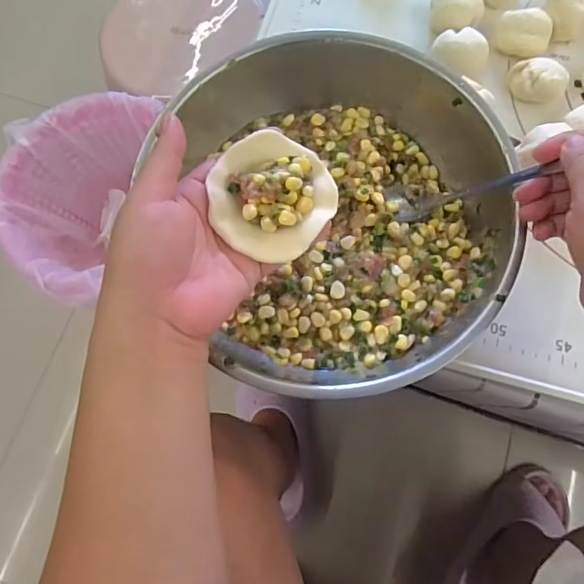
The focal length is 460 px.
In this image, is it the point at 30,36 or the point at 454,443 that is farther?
the point at 30,36

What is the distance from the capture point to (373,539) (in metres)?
0.783

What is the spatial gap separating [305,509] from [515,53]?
691 millimetres

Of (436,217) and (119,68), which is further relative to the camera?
(119,68)

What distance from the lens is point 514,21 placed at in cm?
40.1

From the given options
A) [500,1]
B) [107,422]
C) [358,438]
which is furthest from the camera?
[358,438]

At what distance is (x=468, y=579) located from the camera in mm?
672

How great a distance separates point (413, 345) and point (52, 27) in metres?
1.233

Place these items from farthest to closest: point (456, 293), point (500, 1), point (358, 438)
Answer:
point (358, 438)
point (500, 1)
point (456, 293)

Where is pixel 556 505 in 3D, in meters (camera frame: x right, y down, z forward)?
(0.414, 0.331, 0.751)

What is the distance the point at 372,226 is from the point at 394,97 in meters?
0.177

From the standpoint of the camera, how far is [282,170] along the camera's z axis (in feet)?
0.912

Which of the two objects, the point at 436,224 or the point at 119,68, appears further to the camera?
the point at 119,68

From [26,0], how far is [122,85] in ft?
2.281

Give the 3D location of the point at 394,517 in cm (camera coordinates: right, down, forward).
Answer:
(16.9, 36.8, 79.6)

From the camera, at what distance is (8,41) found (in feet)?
3.493

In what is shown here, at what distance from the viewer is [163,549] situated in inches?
8.99

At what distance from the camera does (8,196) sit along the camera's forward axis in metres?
0.615

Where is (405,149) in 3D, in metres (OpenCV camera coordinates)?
(0.096, -0.121, 0.382)

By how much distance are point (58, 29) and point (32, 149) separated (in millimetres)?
675

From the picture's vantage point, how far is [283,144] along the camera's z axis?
0.288m

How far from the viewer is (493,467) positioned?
79.9cm

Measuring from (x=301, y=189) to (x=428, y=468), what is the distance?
26.85 inches
